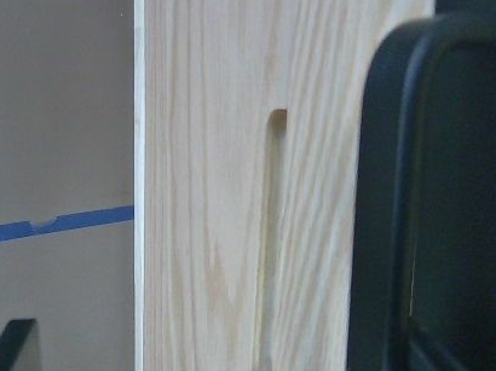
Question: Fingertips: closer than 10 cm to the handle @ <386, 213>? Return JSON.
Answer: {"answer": true}

